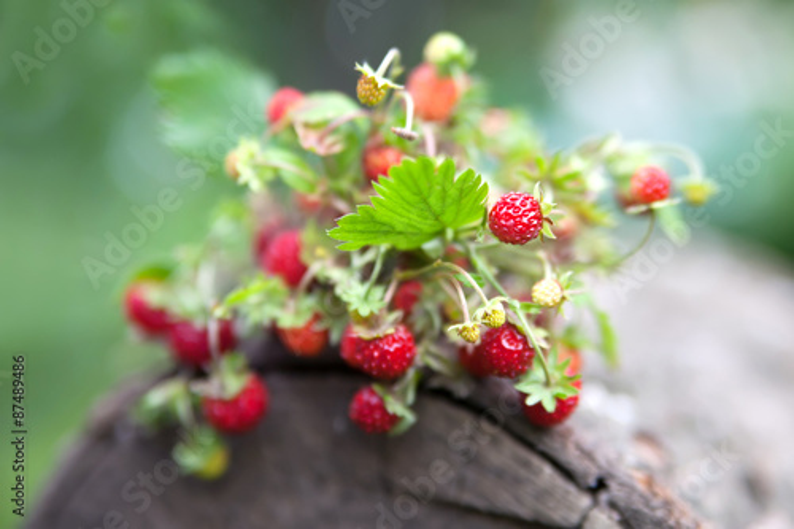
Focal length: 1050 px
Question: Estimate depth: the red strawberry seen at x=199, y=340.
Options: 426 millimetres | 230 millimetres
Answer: 230 millimetres

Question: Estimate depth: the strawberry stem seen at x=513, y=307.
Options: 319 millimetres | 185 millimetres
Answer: 185 millimetres

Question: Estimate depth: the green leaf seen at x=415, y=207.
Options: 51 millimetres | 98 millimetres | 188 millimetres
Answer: 188 millimetres

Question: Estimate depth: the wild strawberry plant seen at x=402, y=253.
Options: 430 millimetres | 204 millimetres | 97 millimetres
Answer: 204 millimetres

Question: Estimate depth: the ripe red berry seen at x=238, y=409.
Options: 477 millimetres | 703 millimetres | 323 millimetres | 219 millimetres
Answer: 219 millimetres

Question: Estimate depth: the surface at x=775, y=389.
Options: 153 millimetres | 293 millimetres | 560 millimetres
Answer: 293 millimetres

